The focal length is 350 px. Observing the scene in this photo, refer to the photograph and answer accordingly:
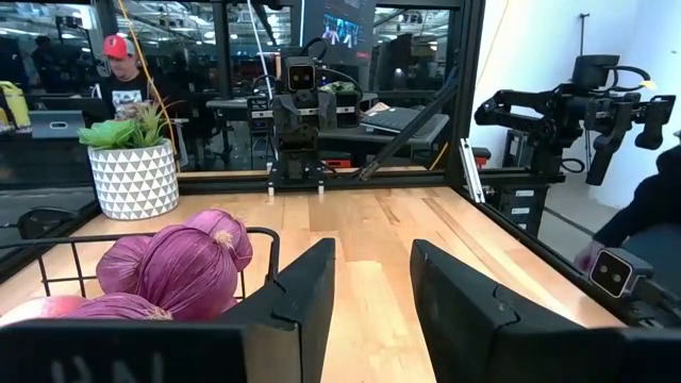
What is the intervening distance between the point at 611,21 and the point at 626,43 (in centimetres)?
23.4

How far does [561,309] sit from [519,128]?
0.577 m

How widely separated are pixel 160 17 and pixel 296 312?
10.783 feet

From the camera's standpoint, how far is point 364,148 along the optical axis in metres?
1.086

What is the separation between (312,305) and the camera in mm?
66

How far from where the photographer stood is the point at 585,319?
0.368m

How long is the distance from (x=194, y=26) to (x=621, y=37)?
11.060 feet

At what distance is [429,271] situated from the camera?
8.7 centimetres

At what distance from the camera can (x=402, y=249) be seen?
0.519m

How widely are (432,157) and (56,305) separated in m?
0.870

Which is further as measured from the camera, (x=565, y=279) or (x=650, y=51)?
(x=650, y=51)

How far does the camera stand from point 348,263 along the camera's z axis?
1.581 ft

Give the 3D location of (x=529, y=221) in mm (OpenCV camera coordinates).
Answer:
(456, 65, 841)

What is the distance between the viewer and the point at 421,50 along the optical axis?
11.097ft

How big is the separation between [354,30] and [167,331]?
4.683 ft

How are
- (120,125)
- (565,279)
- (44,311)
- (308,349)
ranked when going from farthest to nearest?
(120,125), (565,279), (44,311), (308,349)

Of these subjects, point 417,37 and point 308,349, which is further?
point 417,37

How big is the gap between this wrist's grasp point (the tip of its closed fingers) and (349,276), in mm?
351

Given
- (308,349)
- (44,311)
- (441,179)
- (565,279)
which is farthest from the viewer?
(441,179)

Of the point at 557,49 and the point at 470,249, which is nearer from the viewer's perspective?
the point at 470,249

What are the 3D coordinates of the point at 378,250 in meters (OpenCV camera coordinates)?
(0.052, 0.082, 0.515)

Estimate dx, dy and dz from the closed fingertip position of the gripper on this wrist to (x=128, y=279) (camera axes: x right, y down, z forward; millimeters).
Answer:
(-143, 33, 100)

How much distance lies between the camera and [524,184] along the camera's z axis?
0.811 meters

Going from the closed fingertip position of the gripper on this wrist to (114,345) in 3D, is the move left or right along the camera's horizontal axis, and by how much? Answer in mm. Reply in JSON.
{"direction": "left", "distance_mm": 33}

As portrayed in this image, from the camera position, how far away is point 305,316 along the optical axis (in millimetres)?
61

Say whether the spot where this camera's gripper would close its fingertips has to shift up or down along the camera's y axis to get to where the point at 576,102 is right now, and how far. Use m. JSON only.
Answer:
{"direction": "up", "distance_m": 0.211}

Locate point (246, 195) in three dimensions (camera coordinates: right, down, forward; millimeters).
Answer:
(-213, 0, 755)
